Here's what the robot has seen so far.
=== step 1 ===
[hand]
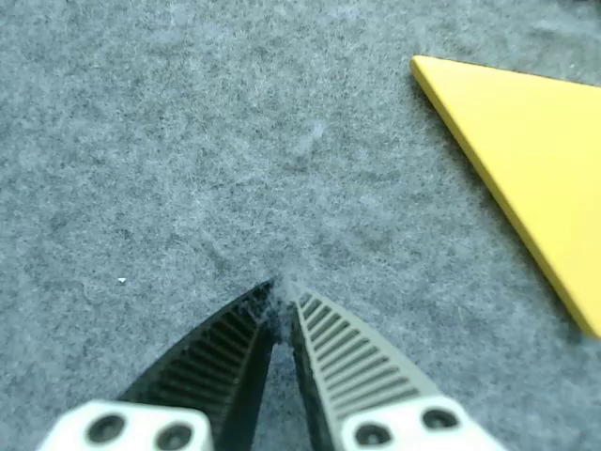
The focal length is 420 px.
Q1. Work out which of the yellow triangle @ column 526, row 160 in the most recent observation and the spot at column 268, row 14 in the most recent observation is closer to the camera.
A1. The yellow triangle @ column 526, row 160 in the most recent observation.

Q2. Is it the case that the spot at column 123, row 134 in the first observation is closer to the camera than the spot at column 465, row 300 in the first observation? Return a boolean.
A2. False

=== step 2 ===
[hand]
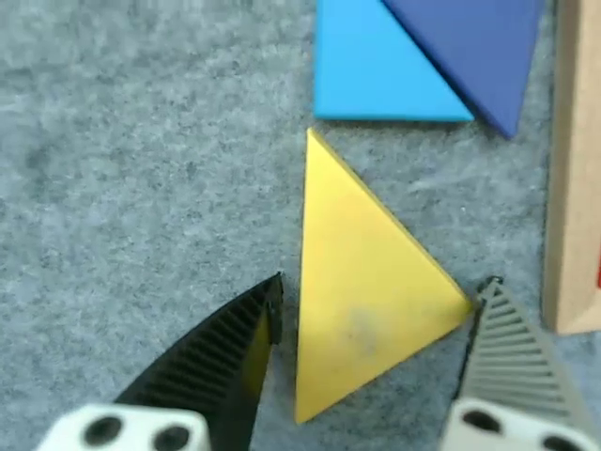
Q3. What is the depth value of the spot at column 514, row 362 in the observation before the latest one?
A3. 12.3 centimeters.

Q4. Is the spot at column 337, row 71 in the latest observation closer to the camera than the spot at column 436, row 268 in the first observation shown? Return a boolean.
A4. True

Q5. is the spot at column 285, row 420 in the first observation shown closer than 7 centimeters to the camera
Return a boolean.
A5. False

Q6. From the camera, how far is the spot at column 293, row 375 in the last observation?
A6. 14.3 centimeters.

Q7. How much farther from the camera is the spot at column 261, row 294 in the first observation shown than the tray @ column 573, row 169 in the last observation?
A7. 2.0 centimeters.

